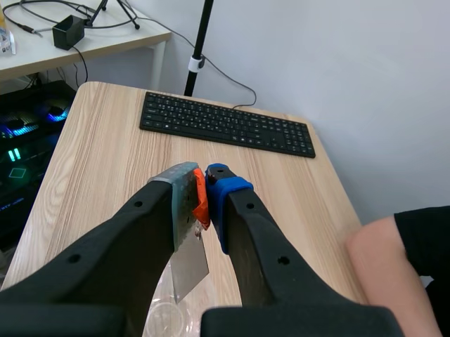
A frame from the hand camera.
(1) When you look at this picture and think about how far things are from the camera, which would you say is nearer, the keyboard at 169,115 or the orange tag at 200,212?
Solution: the orange tag
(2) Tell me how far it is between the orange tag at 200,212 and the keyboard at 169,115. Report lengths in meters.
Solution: 0.515 meters
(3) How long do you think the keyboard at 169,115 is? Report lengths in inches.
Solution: 16.1 inches
